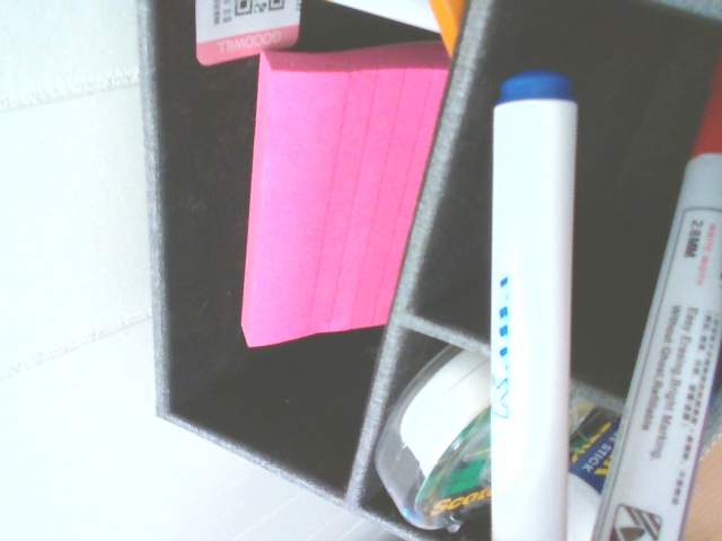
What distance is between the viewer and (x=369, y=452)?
0.668 feet

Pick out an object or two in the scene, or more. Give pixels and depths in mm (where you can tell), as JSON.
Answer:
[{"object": "grey divider wall", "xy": [434, 225], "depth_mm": 154}, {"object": "marker", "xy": [531, 292]}, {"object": "tape roll", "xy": [446, 451], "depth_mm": 179}]

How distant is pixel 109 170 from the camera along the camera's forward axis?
194 millimetres

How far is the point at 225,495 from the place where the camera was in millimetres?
412

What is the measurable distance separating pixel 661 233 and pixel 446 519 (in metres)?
0.111

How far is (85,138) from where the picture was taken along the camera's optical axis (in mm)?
182

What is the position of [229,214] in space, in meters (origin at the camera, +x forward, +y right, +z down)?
(0.204, -0.040, -0.015)

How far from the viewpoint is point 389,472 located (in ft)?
0.637

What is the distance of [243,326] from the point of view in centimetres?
23.5

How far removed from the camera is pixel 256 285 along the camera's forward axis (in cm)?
21.6

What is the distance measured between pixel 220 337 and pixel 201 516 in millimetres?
218

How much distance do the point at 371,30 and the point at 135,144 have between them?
75mm

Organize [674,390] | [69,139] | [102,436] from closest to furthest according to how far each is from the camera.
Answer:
1. [674,390]
2. [69,139]
3. [102,436]

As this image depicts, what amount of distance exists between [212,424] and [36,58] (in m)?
0.130

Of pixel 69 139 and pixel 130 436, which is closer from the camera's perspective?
pixel 69 139

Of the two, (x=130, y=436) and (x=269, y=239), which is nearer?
(x=269, y=239)

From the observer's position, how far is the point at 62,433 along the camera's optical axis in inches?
10.08

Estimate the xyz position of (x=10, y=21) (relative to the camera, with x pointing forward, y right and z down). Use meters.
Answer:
(0.151, -0.077, -0.053)
